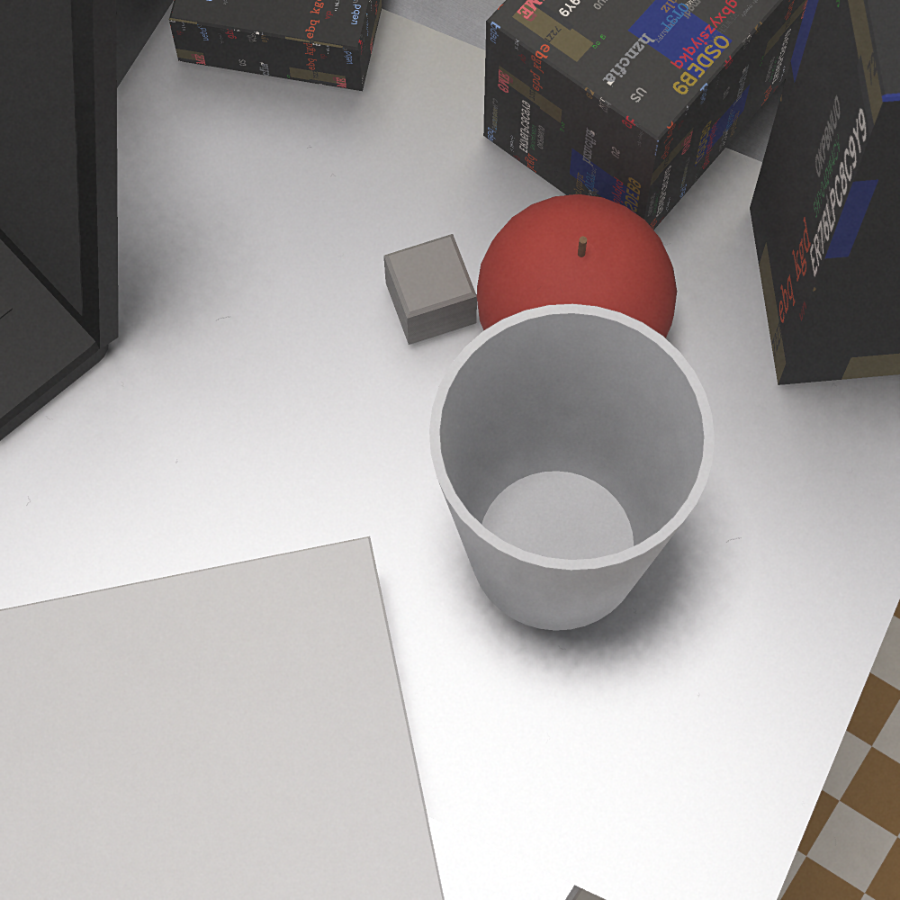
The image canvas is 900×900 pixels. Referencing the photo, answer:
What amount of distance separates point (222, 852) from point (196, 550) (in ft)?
0.388

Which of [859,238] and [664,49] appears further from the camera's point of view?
[664,49]

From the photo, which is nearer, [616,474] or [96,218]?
[96,218]

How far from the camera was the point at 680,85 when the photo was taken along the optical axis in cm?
68.8

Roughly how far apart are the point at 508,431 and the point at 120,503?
13.8 centimetres

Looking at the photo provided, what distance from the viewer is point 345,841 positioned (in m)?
0.637

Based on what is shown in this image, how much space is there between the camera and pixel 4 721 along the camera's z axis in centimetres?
65.1

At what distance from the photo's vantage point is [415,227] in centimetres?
75.7

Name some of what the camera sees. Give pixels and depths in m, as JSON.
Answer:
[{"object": "cup", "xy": [569, 458], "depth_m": 0.711}]

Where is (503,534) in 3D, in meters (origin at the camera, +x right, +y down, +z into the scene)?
(0.018, 0.028, 0.712)

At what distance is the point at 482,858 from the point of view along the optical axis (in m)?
0.678

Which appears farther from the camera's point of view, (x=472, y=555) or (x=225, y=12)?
(x=225, y=12)

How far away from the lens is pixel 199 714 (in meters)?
0.651

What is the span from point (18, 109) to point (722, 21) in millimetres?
229

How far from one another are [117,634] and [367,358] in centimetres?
14.1

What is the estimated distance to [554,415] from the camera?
0.685 meters

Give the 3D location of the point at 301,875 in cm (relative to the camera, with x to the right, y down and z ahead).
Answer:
(-4.5, 12.7, 63.4)

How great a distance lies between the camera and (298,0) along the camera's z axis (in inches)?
29.77
